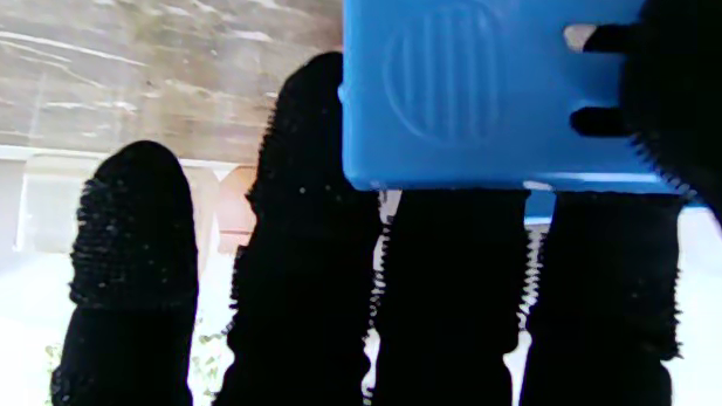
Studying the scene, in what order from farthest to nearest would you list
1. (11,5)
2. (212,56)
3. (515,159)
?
(212,56) > (11,5) > (515,159)

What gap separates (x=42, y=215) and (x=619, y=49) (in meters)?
0.494

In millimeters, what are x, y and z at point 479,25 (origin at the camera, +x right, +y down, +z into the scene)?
(18, -27, 93)

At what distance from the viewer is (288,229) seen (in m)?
0.106

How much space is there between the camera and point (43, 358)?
514 mm

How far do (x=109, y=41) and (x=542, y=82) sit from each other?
123 mm

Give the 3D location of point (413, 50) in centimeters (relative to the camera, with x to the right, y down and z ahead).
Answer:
(0.8, -2.3, 9.4)

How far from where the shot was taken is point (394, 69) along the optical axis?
94 mm

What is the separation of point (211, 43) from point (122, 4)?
0.026 metres

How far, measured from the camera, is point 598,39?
0.309 feet

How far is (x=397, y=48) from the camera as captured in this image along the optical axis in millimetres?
94

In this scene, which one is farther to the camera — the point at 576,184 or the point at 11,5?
the point at 11,5

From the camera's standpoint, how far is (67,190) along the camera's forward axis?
497 mm

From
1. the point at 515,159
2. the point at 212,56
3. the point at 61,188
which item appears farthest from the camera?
the point at 61,188

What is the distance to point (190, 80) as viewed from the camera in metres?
0.207

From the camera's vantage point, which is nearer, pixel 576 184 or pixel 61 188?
pixel 576 184

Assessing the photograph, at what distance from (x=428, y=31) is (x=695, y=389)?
564mm

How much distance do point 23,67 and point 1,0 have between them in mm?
68

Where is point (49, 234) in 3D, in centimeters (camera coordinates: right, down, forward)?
(-23.1, 2.3, 50.2)

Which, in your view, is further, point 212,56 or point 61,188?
point 61,188

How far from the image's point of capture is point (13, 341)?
51.4 cm

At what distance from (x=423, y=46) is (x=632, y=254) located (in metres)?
0.052

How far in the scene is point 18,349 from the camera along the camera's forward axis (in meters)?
0.515
